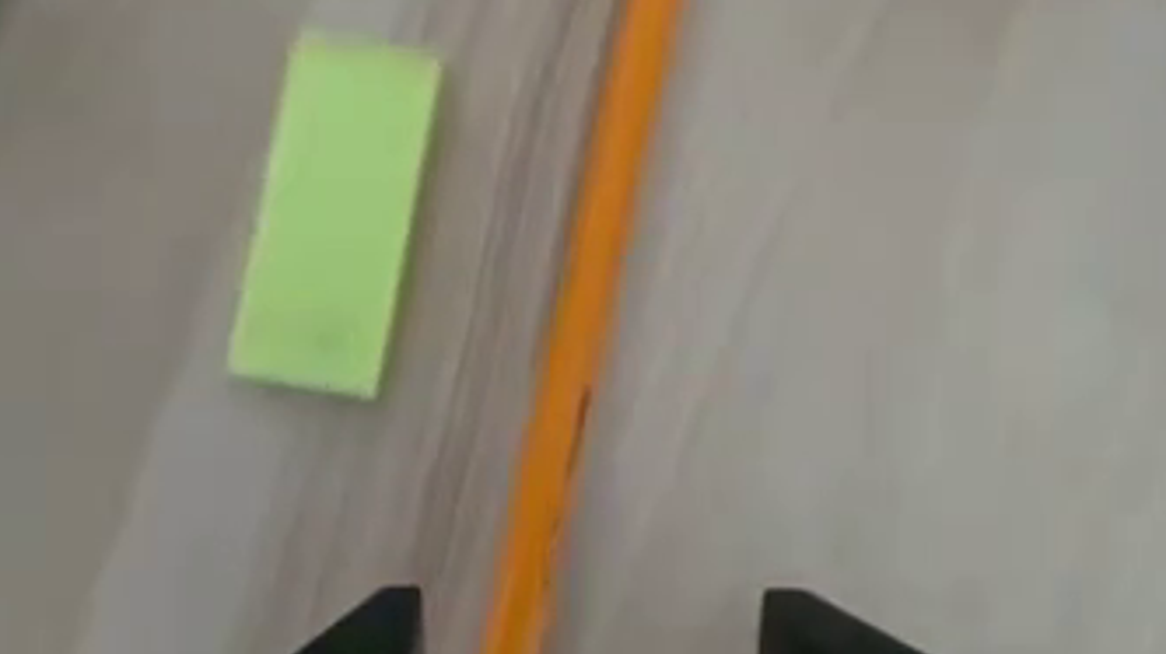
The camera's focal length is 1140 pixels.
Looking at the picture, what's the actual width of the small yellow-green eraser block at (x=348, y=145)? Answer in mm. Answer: 21
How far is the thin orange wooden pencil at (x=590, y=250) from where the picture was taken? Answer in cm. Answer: 15.2
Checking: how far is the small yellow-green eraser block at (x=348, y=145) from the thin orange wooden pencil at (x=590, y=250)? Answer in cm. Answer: 3.5
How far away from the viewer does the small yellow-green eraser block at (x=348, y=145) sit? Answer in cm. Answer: 15.1
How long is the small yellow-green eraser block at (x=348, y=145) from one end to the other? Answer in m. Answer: 0.049
